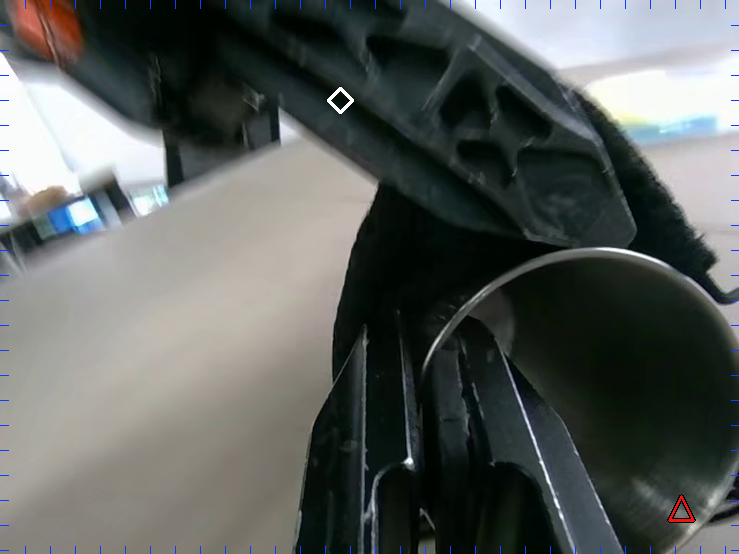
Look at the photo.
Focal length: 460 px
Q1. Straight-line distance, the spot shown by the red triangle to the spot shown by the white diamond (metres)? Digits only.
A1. 0.094

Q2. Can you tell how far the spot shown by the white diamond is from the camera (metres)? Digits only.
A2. 0.066

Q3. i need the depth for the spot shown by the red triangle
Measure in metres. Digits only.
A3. 0.082

